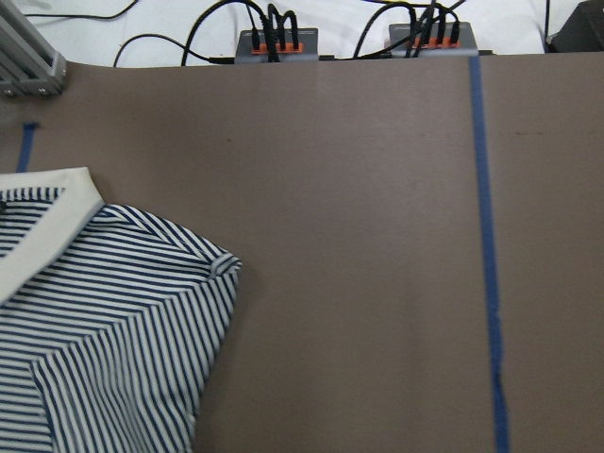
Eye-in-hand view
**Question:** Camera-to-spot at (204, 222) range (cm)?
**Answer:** 36.7 centimetres.

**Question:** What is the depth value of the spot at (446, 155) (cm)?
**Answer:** 36.8 centimetres.

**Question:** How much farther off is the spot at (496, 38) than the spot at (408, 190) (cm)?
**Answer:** 14.6 centimetres.

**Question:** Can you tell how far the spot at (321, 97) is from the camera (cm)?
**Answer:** 39.1 centimetres.

